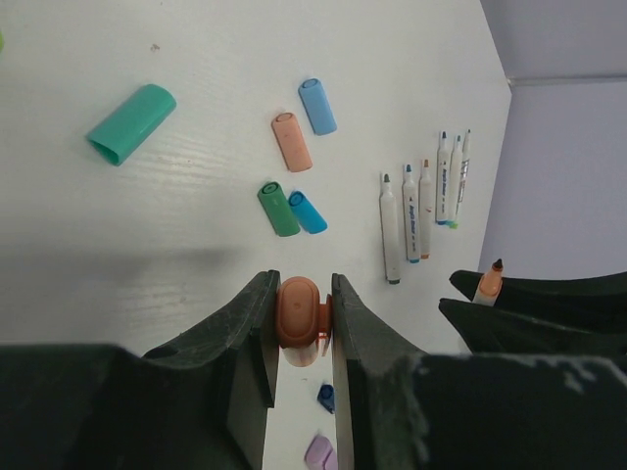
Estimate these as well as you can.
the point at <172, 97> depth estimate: 0.134 m.
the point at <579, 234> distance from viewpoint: 0.711 m.
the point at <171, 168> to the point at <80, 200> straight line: 0.036 m.
